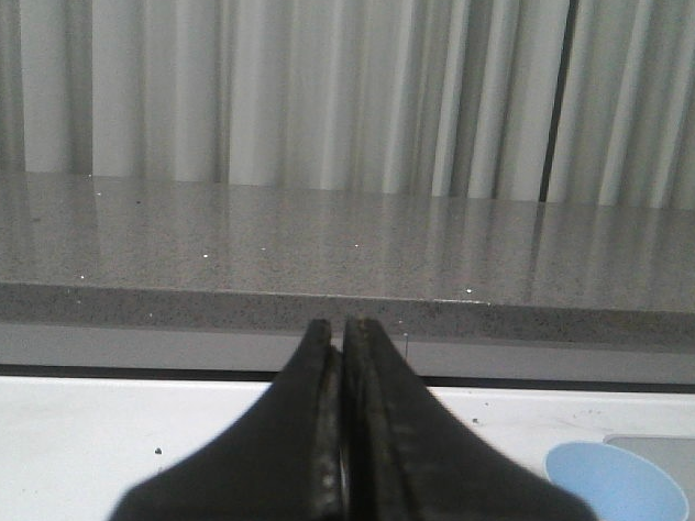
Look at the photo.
- What's the depth to point (578, 466) (cm)?
- 35.2 cm.
- Figure out the depth difference between point (354, 99) and the closer point (320, 266)
Use cm.
- 41.5 cm.
- From the camera's point of view, is point (630, 98) or point (40, 329) farther away?
- Point (630, 98).
- I need to know if point (611, 351) is closer than 100 cm to the camera.
- Yes.
- How far apart are point (320, 266) and point (578, 466) in real space, point to point (cm)?
- 34.6 cm.
- How far is point (599, 285) located from point (40, 329) (cm)?
- 59.3 cm.
- How far does point (599, 285) lie from the point of view of this shot (cm)?
- 62.0 cm.
